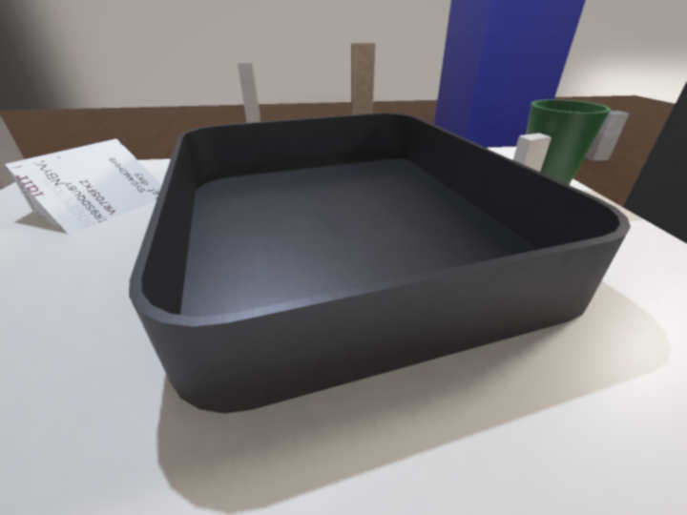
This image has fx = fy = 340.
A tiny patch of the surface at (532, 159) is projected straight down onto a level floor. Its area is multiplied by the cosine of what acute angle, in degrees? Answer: 90°
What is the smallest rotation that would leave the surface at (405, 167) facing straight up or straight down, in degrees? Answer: 0°
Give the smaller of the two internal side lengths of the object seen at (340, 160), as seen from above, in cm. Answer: 26.0 cm
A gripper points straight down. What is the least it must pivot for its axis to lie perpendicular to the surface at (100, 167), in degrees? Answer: 30°
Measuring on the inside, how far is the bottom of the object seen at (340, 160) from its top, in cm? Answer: 5.3 cm
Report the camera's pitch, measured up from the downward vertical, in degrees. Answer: 56°
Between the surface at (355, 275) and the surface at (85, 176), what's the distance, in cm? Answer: 29.4 cm
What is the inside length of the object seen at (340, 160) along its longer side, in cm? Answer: 31.6 cm
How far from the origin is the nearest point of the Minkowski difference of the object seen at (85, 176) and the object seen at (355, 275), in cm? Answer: 2.1 cm
